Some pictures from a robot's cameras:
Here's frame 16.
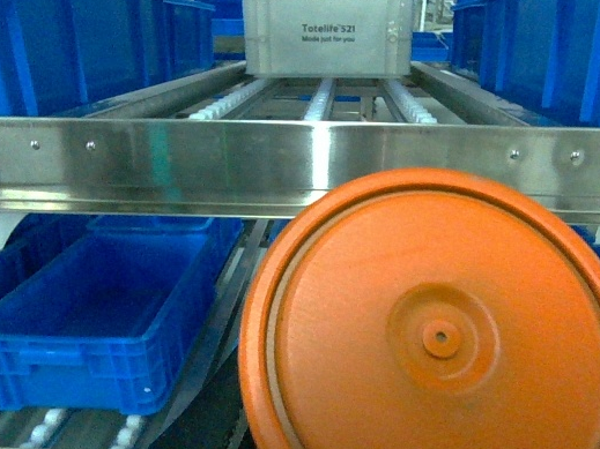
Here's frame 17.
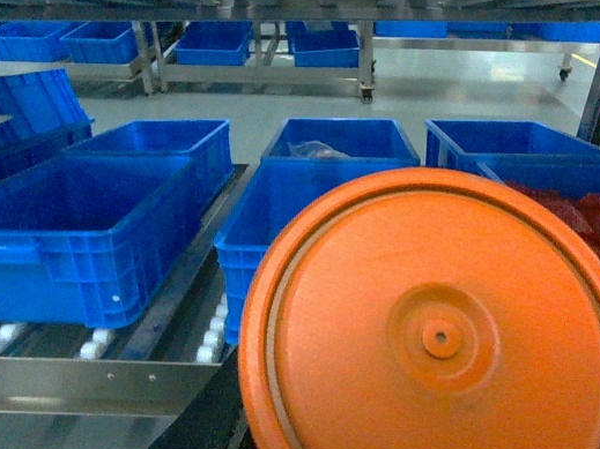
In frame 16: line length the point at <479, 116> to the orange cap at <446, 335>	590 mm
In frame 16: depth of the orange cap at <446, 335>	67 mm
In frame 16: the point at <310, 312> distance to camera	67 mm
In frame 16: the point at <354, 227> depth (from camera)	67 mm
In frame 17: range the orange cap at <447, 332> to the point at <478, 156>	993 mm
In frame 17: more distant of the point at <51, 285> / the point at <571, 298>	the point at <51, 285>
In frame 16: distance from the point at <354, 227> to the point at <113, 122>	434 mm
